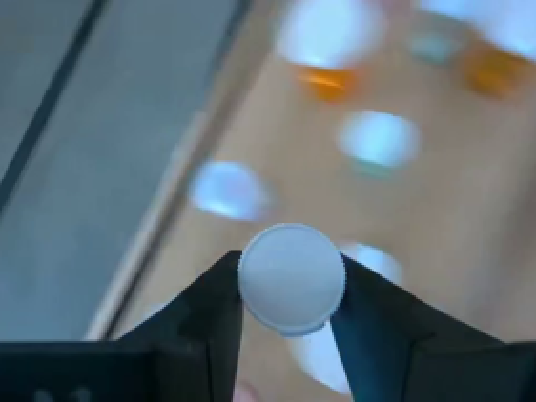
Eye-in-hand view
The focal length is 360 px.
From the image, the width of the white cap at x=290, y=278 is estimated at 26 millimeters.
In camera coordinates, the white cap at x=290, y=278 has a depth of 87 millimeters.
